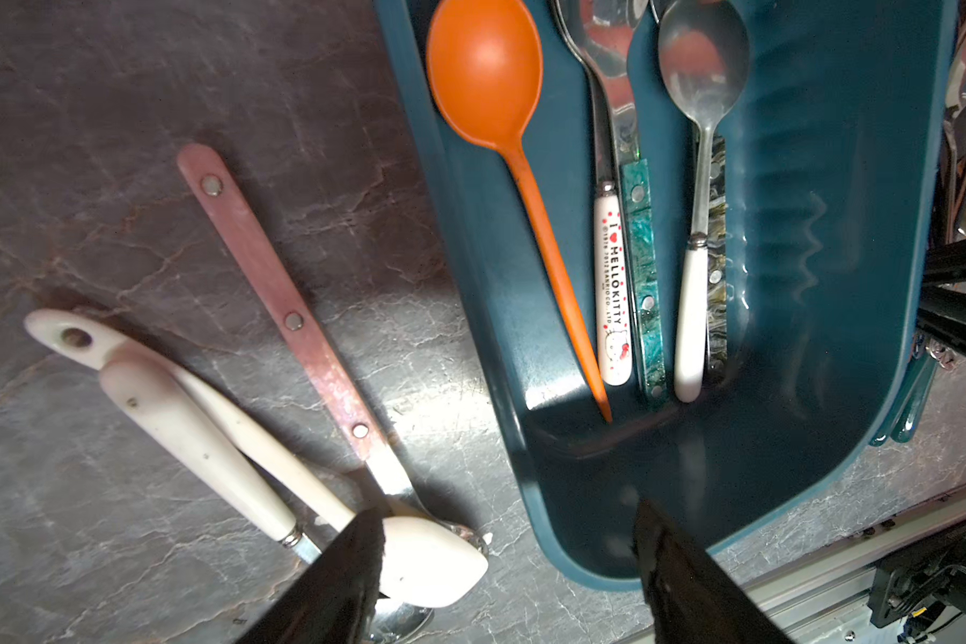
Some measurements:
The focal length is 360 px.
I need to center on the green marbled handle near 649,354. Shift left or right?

Right.

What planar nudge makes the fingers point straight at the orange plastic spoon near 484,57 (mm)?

Left 9 millimeters and up 106 millimeters.

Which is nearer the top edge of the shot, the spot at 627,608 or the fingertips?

The fingertips.

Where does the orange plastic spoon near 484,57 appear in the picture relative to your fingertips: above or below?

Above.

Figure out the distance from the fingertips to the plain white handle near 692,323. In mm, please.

127 millimeters.

